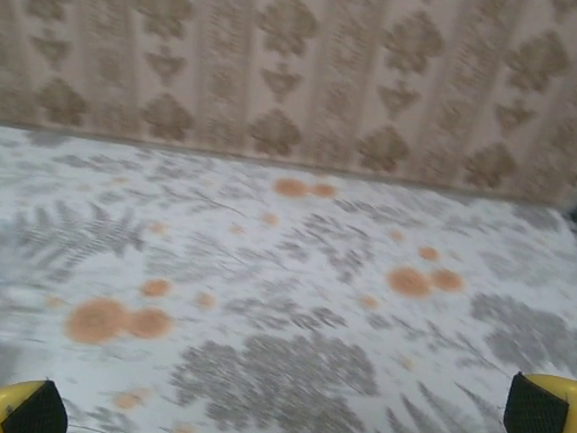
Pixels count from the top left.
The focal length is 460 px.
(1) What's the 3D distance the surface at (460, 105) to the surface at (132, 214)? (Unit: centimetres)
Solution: 40.0 centimetres
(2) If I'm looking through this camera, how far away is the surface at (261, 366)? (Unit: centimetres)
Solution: 34.6 centimetres
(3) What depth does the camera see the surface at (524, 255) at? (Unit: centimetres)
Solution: 49.5 centimetres
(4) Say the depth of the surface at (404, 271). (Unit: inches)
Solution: 17.7 inches
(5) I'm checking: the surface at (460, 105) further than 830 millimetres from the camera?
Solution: no
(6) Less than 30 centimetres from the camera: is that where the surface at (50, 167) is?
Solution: no
